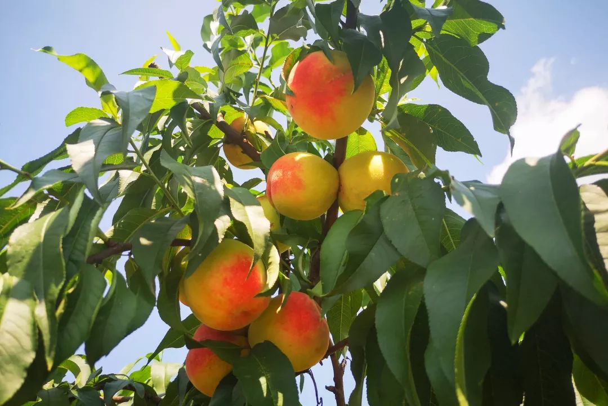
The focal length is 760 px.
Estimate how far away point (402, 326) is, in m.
0.534
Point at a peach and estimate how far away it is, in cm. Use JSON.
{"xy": [227, 288], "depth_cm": 64.0}
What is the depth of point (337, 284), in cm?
57.1
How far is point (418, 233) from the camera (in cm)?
55.3
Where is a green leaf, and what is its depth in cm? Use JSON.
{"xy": [456, 292], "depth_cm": 49.7}
